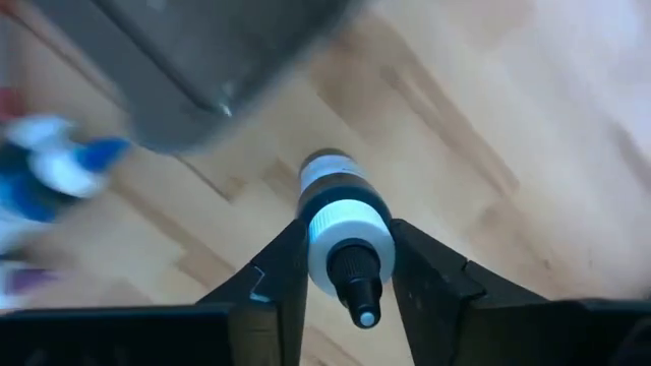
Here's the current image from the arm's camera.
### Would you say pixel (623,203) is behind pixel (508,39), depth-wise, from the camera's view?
yep

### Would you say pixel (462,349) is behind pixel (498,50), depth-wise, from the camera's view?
nope

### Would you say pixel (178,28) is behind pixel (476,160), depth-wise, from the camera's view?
nope

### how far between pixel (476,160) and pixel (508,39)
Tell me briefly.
Somewhere around 3.0 in.

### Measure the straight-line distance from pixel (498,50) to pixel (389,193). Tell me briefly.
Estimated: 4.4 in.

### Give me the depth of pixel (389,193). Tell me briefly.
About 8.7 in from the camera.

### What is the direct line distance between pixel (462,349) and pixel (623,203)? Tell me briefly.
Around 10.1 in, point to point.

